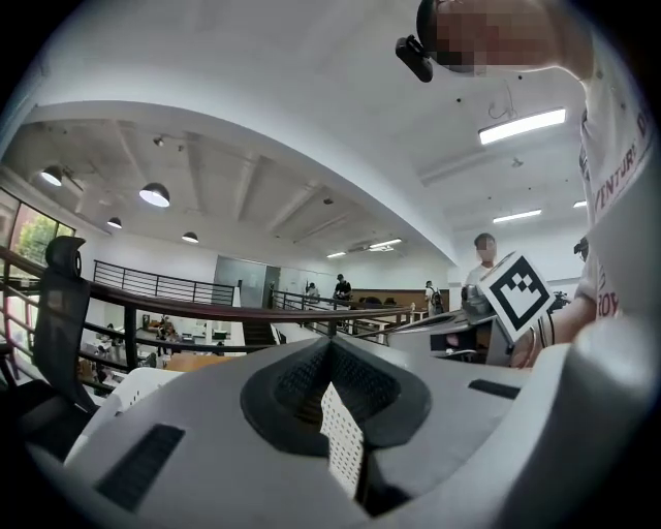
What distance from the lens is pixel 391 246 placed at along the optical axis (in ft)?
18.706

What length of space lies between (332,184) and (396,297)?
5.243m

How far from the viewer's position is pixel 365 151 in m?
1.794

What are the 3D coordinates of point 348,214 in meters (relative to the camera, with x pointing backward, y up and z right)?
(-4.643, 1.473, 0.601)

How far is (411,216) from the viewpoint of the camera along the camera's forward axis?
2293 mm

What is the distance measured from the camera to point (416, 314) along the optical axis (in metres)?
4.597

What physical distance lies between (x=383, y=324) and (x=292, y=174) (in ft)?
12.504

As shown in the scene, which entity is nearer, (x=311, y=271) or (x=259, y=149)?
(x=259, y=149)

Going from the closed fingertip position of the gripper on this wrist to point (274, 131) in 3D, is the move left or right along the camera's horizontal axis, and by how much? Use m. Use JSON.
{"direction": "left", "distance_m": 0.451}

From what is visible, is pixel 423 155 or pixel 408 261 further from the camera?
pixel 408 261

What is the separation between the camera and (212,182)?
11.798ft

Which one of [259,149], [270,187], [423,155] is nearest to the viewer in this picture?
[259,149]

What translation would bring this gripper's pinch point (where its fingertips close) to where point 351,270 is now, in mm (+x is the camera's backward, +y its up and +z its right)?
(-6580, -290, 975)

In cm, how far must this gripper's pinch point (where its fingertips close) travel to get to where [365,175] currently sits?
194.0

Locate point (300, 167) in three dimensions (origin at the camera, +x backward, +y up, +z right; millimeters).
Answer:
(-1306, 877, -268)

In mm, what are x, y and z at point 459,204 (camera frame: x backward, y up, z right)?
(-3314, 1560, 3478)

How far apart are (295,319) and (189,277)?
6469 mm

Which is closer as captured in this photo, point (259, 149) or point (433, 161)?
point (259, 149)

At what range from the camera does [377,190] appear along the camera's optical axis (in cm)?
177.1

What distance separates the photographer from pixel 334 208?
176.42 inches

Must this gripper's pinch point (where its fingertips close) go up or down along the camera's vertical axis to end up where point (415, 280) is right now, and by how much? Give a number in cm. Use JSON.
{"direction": "down", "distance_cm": 62.7}

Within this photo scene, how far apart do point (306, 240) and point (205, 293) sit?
4.736m

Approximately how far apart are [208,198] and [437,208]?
7.035 meters

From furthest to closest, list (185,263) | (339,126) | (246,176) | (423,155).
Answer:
(185,263) → (246,176) → (423,155) → (339,126)

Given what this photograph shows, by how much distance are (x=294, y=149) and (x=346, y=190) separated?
698 mm

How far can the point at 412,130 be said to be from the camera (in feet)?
6.513

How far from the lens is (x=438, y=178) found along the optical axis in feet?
8.849
